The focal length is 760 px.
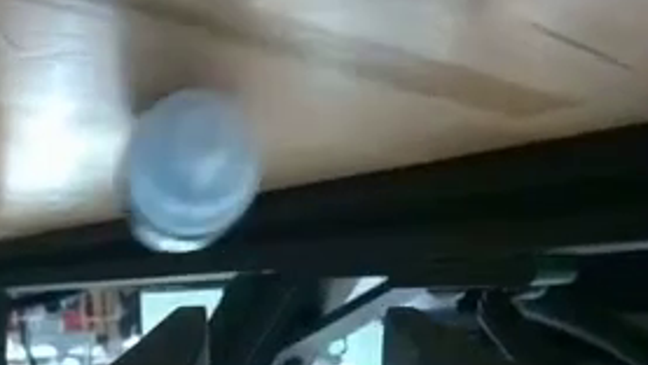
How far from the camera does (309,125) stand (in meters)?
0.126

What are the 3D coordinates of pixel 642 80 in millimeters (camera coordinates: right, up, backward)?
(44, 14, -112)

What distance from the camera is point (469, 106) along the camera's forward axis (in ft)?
0.395

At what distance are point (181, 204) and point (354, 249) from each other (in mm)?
90

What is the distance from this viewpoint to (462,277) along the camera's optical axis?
6.54 inches

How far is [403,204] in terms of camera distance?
17.6 cm

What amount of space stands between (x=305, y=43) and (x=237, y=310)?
0.138m

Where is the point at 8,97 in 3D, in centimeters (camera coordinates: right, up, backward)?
(-4.1, 1.1, -9.6)

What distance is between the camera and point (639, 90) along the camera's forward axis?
0.116m

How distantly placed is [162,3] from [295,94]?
3.7 centimetres

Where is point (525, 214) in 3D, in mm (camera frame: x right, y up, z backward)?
(39, -6, -157)

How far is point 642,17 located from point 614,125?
0.202ft

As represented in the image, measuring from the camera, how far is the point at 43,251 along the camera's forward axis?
0.297 meters

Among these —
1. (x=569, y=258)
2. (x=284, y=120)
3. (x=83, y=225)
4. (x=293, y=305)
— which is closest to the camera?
(x=284, y=120)

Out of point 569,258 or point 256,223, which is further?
point 256,223

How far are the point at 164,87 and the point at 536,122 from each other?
69 millimetres

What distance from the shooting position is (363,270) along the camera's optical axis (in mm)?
182

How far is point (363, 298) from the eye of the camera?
0.631 feet

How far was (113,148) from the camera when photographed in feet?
0.442

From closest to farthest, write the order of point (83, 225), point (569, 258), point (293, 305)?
point (569, 258) < point (293, 305) < point (83, 225)

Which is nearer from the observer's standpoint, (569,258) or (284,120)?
(284,120)

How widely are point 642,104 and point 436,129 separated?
0.106 ft
